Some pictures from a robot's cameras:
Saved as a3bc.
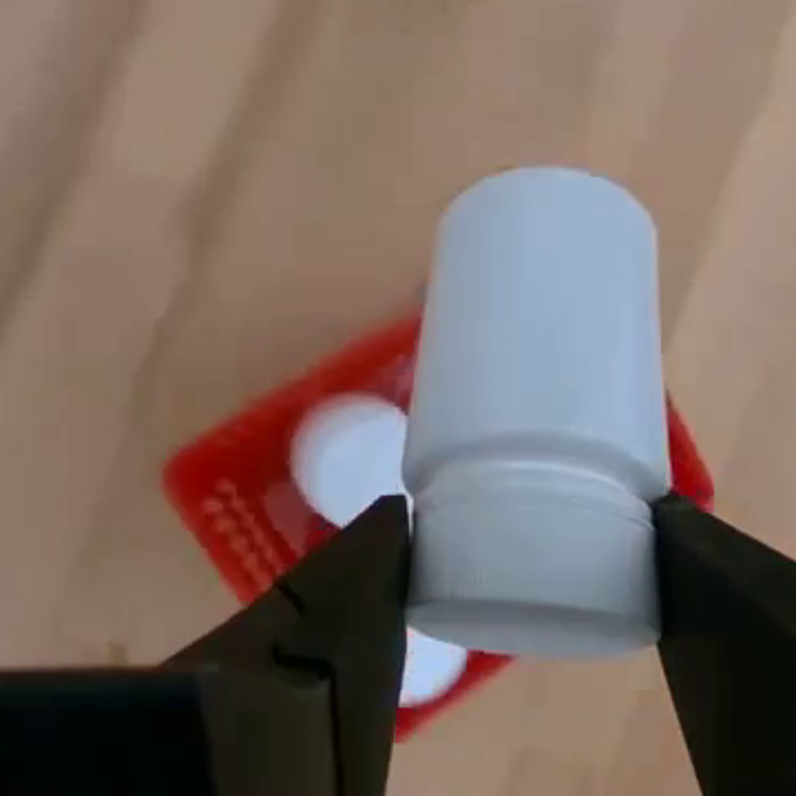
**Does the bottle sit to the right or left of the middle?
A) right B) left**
A) right

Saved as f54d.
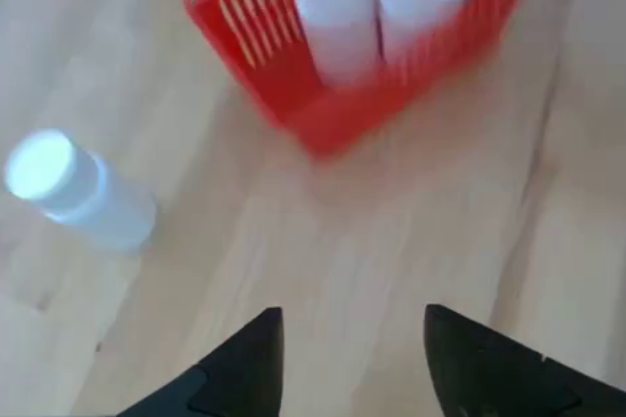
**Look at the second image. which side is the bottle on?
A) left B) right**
A) left

